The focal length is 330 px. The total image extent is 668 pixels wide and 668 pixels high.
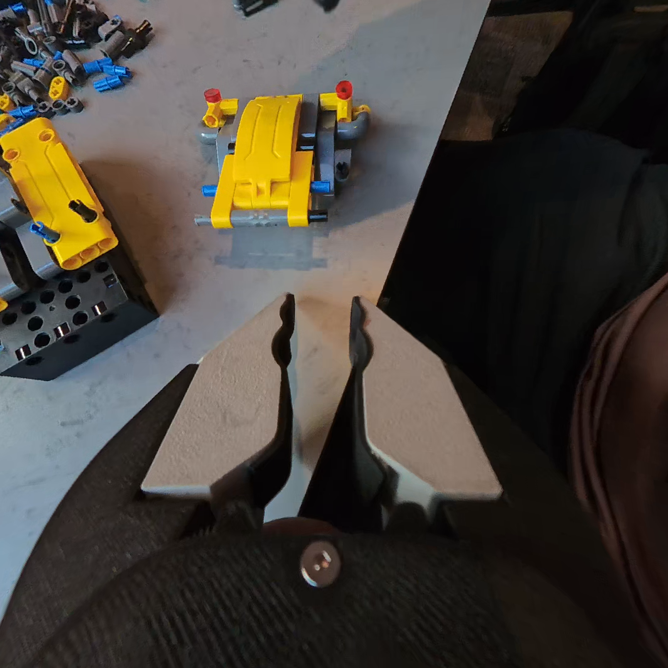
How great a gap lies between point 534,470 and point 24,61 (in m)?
0.313

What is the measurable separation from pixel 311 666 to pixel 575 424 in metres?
0.246

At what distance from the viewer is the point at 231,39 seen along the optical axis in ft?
0.638

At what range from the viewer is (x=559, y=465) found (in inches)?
9.24

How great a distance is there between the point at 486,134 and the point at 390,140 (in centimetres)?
99.8

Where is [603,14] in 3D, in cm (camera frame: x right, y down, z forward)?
(63.3, -75.4, 79.8)

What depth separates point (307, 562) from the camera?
51 millimetres

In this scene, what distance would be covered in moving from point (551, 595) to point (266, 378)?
0.069 m

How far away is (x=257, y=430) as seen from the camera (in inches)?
2.95

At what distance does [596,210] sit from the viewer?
0.259 metres

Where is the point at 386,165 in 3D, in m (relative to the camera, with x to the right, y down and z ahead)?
(0.027, -0.088, 0.173)

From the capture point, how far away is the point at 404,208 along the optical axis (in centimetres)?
16.7

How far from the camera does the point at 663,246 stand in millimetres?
247

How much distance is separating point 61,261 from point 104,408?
6.4 cm

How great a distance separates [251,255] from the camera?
0.162m

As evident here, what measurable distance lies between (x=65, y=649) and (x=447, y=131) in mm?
1174

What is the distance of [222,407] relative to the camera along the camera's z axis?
0.080 metres

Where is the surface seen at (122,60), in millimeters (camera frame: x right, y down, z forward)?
(-126, -162, 192)
